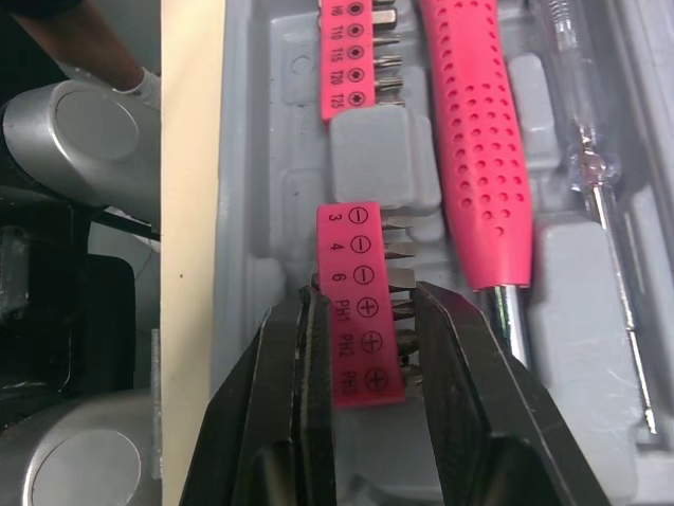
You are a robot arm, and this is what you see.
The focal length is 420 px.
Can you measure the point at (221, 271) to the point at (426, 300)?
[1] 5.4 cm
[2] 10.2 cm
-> 1
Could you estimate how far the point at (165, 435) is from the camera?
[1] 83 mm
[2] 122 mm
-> 2
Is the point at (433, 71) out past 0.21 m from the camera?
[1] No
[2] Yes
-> 1
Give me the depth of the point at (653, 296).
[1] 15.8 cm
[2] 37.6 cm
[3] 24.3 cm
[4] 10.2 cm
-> 4
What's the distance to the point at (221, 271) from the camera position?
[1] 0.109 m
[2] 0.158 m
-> 1
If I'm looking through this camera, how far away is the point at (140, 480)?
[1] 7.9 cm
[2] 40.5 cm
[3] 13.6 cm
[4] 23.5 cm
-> 4
